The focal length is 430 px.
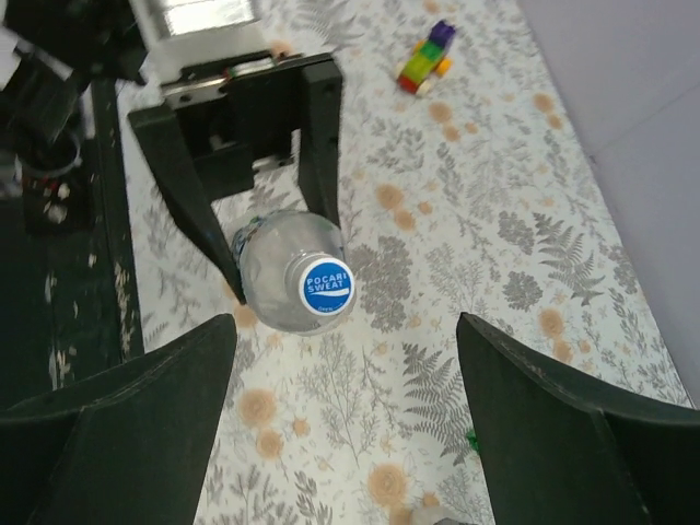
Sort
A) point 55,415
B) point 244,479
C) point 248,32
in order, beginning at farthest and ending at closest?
point 244,479, point 248,32, point 55,415

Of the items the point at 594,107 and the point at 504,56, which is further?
the point at 504,56

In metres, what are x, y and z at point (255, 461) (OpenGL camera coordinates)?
(-0.103, -0.210, -0.463)

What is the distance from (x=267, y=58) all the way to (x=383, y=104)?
46.2cm

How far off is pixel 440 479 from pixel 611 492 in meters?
0.49

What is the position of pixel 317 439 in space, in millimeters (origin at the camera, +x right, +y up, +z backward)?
(-37, -194, -485)

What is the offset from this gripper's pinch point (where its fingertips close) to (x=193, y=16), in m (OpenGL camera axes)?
(-0.060, 0.116, -0.015)

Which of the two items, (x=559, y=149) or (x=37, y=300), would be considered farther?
(x=559, y=149)

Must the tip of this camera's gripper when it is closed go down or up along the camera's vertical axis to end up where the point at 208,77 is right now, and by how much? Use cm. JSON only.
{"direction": "up", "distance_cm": 11.7}

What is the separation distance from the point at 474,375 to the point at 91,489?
0.320 ft

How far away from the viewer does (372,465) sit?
0.49 metres

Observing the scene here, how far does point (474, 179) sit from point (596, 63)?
0.940 feet

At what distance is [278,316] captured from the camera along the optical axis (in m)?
0.24

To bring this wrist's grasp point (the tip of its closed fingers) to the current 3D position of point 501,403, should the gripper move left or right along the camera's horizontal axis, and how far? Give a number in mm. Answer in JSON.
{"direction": "right", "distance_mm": 38}

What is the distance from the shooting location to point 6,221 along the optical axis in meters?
0.48

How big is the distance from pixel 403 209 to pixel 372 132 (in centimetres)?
12.8

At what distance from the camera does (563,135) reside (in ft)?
2.37

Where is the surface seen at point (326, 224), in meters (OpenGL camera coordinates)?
(-0.014, 0.024, -0.248)

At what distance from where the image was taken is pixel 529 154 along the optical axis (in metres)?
0.69

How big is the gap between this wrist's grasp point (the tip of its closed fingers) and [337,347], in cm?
38.1

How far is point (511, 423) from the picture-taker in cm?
9.7

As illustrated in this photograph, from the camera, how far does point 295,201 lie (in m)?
0.57

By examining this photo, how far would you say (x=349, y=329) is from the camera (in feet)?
1.75

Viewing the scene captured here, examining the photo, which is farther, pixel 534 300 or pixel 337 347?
pixel 534 300

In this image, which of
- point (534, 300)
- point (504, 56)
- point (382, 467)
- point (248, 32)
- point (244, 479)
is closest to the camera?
point (248, 32)

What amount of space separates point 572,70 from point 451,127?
25.6cm

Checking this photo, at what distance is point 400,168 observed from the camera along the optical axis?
2.048ft
